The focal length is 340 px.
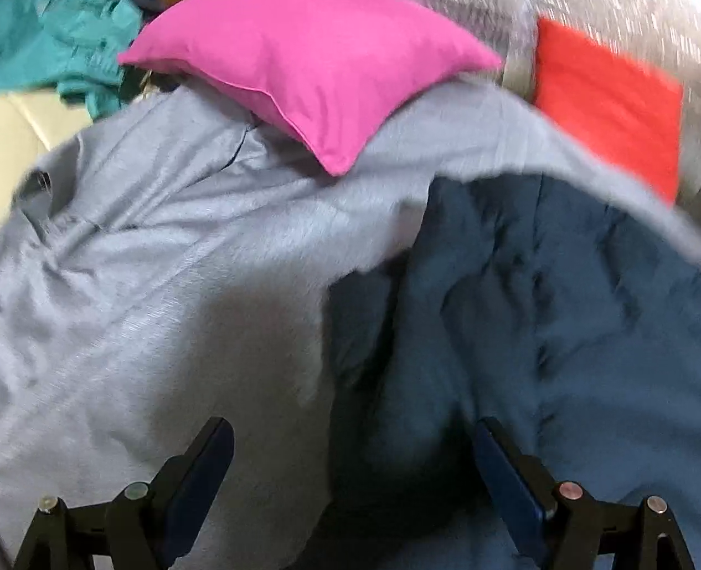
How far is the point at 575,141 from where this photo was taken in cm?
41.5

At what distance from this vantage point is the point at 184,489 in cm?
6.5

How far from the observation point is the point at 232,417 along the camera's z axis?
159 mm

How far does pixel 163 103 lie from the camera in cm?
30.3

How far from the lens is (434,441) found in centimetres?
11.8

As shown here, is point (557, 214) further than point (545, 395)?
Yes

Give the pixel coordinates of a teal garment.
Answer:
[40,60]

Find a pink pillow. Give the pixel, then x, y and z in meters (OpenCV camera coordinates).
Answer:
(306, 55), at (-0.036, -0.196, 0.238)

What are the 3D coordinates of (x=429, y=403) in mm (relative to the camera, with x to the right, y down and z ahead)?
(31, 46, 126)

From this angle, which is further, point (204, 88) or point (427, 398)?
point (204, 88)

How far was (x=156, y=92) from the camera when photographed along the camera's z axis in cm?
33.7

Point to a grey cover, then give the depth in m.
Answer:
(140,293), 0.213 m

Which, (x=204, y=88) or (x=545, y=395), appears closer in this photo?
(x=545, y=395)

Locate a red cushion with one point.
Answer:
(611, 99)

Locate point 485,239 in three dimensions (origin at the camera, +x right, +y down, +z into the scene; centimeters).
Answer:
(7.7, -2.7, 18.4)

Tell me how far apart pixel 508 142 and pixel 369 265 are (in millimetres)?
270

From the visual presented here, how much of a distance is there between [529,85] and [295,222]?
2.424ft

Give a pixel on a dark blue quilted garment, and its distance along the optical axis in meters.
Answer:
(572, 337), 0.146 meters

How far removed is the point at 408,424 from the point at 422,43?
1.113 feet

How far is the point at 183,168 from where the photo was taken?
31.2cm

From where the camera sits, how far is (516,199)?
19.0 cm

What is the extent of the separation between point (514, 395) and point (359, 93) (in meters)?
0.249
